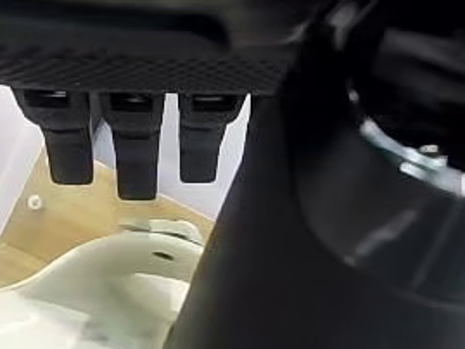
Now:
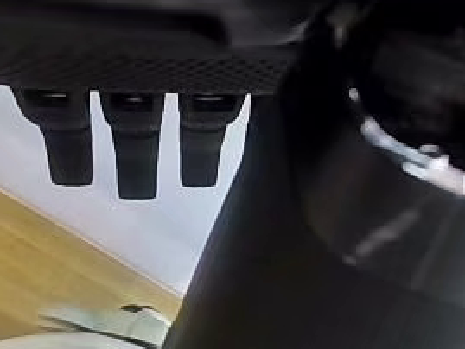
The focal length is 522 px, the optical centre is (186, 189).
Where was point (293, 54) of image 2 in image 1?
on the gripper
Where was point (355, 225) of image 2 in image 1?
on the gripper
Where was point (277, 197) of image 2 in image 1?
on the gripper
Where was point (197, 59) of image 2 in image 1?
on the gripper
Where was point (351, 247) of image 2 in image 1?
on the gripper
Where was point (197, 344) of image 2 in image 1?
on the gripper
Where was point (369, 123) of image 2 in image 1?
on the gripper
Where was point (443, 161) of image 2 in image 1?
on the gripper
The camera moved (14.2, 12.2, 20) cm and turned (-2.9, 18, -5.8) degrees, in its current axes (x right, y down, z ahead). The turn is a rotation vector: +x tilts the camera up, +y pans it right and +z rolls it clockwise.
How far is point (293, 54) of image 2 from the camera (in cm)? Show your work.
In image 1: it moves with the camera, so can't triangulate
Depth ~ 6.0 cm
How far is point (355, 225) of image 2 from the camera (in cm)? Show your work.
In image 1: it moves with the camera, so can't triangulate
Depth ~ 5.3 cm
